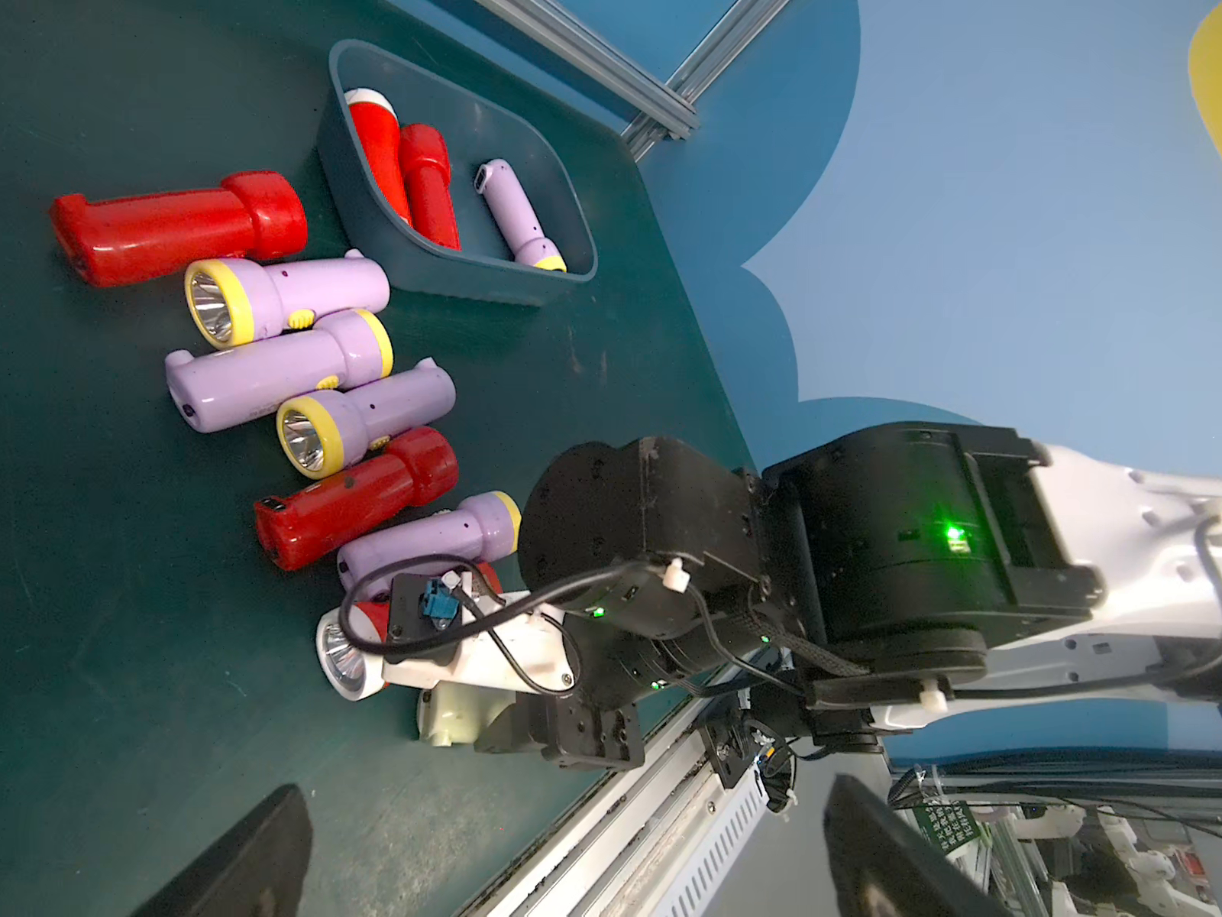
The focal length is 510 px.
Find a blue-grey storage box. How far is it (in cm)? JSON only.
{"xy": [487, 131], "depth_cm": 48.6}
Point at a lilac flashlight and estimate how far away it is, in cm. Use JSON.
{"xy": [227, 387], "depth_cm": 26.4}
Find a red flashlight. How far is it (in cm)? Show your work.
Location: (309, 523)
Endpoints: (261, 543), (451, 448)
Apparent span = sqrt((451 - 261)^2 + (543 - 448)^2) = 212 px
Actual span ≈ 11.9 cm
Depth = focal length * actual span / apparent span = 510 * 11.9 / 212 = 28.6 cm
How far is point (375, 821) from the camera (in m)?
0.28
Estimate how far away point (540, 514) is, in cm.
19.7
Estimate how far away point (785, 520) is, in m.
0.20
